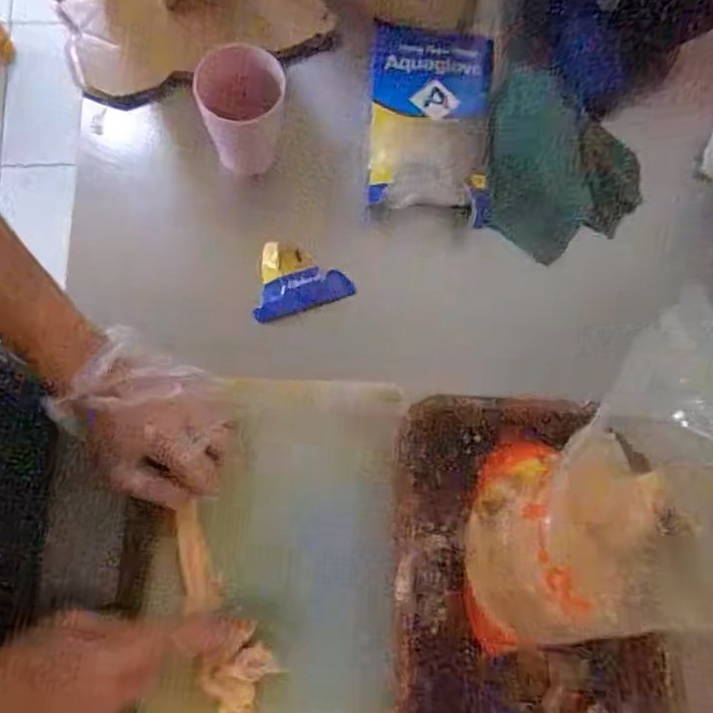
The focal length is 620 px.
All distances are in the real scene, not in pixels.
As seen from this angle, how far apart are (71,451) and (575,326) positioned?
59.4cm

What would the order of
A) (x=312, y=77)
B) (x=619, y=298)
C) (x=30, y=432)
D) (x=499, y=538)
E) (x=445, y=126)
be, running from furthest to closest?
(x=619, y=298) → (x=312, y=77) → (x=445, y=126) → (x=499, y=538) → (x=30, y=432)

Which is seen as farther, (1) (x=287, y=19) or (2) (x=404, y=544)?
(1) (x=287, y=19)

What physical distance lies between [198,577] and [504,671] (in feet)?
0.82

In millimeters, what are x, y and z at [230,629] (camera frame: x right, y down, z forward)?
(-97, 207, 477)

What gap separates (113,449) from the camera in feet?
1.48

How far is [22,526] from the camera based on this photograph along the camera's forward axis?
42.7 cm

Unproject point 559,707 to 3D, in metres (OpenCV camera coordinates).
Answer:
(0.155, 0.271, 0.506)

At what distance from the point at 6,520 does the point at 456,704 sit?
1.192 feet

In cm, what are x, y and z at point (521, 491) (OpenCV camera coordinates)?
(12.5, 10.2, 49.1)

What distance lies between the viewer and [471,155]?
1.819 feet

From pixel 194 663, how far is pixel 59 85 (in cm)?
158.1

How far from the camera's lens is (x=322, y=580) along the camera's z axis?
496 mm

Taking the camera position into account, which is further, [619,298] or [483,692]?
[619,298]

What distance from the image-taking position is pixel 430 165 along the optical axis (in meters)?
0.55

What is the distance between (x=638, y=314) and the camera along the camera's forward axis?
2.429ft

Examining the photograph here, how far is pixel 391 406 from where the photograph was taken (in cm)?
50.7

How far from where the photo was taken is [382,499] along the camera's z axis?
0.50 meters

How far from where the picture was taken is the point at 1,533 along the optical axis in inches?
16.50

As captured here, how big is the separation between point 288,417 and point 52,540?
0.634ft

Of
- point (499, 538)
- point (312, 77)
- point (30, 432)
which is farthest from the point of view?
point (312, 77)

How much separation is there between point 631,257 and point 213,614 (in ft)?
1.82

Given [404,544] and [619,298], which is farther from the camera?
[619,298]
